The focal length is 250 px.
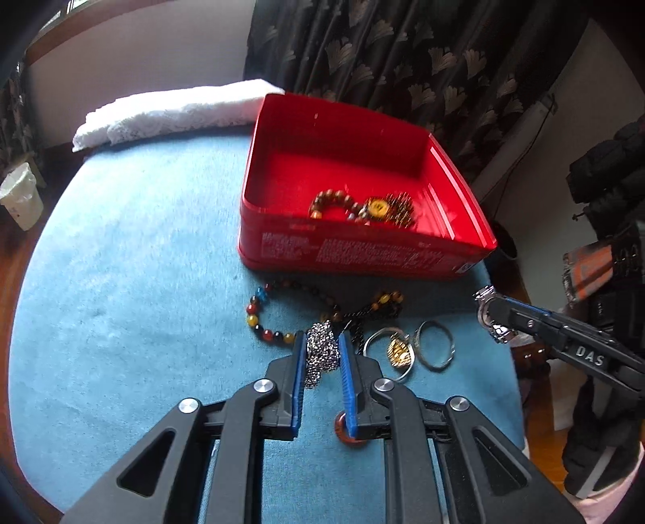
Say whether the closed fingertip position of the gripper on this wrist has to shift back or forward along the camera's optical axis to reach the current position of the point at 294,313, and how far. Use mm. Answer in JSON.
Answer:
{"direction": "forward", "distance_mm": 60}

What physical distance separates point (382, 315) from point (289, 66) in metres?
0.822

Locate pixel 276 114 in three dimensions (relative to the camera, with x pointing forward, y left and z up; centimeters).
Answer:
(27.5, 6.1, 21.2)

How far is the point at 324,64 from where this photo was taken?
586mm

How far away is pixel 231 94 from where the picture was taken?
274 millimetres

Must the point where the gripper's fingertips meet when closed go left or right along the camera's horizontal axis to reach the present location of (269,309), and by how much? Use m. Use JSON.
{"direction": "left", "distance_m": 0.041}

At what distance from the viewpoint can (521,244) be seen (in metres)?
0.938

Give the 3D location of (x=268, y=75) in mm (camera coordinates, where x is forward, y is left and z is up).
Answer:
(664, 197, 719)

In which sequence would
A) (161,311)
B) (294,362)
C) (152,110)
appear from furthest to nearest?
(152,110) > (161,311) > (294,362)

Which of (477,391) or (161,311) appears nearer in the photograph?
(161,311)

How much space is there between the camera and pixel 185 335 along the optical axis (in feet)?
0.511

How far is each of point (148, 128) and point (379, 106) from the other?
82.0 centimetres

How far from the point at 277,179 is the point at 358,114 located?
0.157 meters

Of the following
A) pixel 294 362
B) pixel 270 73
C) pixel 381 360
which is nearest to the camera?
pixel 294 362

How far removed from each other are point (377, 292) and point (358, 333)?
47 mm

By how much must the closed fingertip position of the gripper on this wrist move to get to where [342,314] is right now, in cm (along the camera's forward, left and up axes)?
(6.8, -1.7, 0.2)

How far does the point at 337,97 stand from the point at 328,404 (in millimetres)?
890

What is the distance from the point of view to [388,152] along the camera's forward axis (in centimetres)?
34.5

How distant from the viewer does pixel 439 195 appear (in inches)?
12.04

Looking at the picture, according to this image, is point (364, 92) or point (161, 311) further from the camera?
point (364, 92)

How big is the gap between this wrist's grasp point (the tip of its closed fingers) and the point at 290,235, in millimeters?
73

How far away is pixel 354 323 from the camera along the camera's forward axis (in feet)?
0.620

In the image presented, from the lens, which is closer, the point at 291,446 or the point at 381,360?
the point at 291,446

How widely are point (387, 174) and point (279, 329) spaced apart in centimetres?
26.7

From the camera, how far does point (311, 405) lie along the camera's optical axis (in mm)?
157

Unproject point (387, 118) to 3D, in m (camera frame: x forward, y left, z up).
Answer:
(0.295, -0.092, 0.222)

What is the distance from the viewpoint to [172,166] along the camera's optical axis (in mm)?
230
